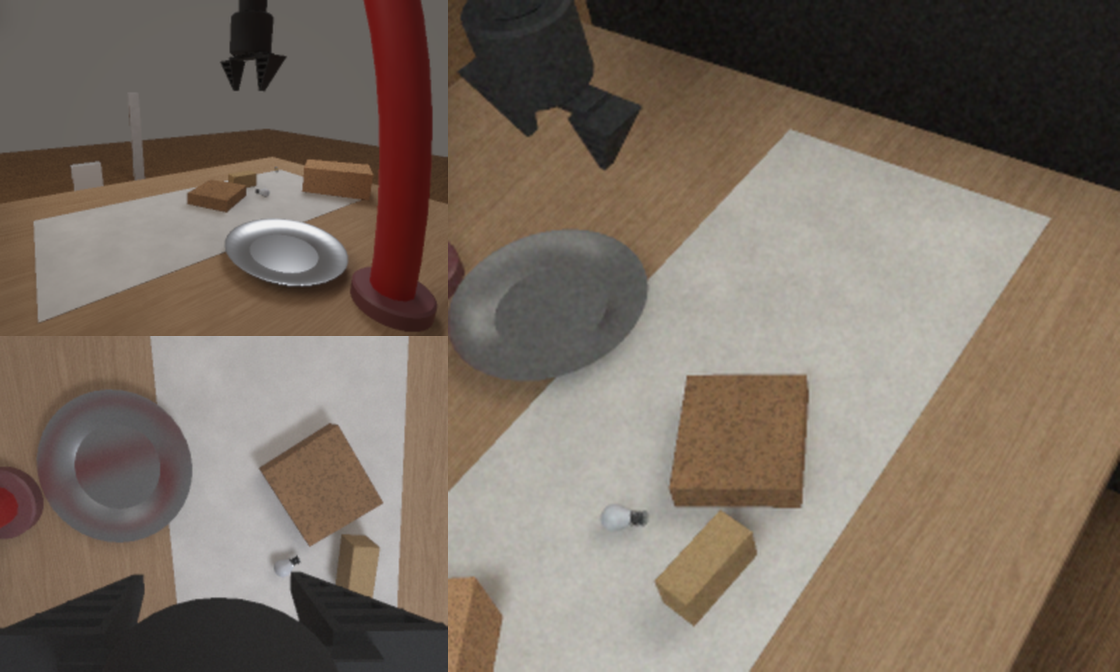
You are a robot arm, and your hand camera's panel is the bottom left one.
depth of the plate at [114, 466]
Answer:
approximately 381 mm
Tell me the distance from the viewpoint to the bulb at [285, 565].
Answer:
approximately 417 mm
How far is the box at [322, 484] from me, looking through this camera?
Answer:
approximately 375 mm
